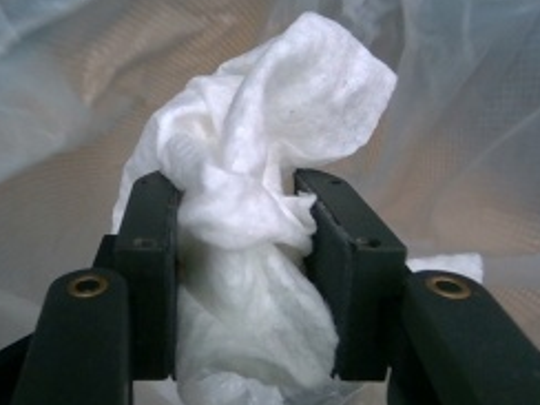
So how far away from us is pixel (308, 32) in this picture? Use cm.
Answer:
10.1 cm
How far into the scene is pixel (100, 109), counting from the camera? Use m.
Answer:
0.214 m
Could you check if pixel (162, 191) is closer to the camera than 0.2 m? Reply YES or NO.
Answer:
YES
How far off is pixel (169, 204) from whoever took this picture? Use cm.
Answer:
8.7 cm
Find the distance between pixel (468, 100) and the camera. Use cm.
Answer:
22.0 cm
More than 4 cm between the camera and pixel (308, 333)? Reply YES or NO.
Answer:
YES
